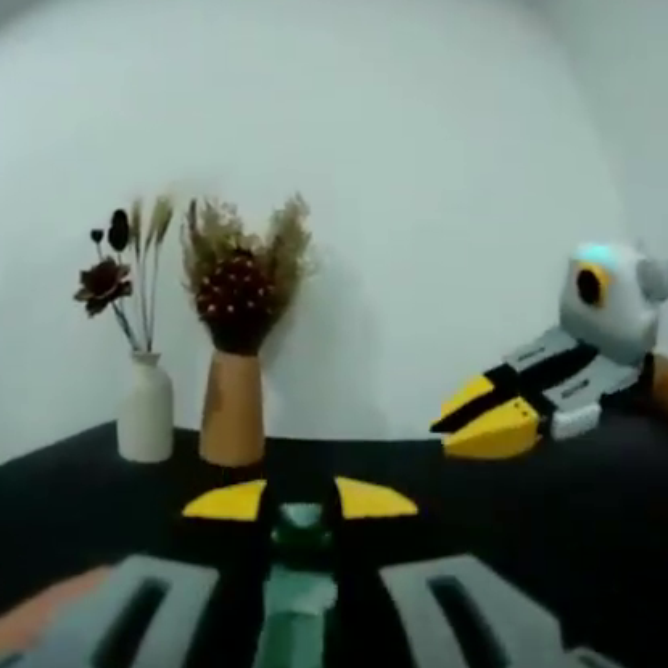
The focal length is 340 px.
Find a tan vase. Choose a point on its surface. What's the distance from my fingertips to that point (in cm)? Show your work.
Where the fingertips would meet: pixel (296, 451), depth ≈ 12.4 cm
Tan vase: pixel (234, 409), depth ≈ 38.4 cm
Forward = object depth − fingertip depth = 38.4 − 12.4 = 26.0 cm
Right of the fingertips ≈ -7.9 cm
Down from the fingertips ≈ 5.3 cm
Total distance = √(forward² + right² + down²) = √(26.0² + (-7.9)² + 5.3²) = 27.7 cm
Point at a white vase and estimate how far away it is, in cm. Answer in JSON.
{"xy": [145, 414], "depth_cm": 36.1}
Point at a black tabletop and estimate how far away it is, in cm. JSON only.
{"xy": [544, 527], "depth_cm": 20.0}
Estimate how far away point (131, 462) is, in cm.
34.3
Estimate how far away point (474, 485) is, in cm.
31.9
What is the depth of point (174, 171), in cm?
55.0
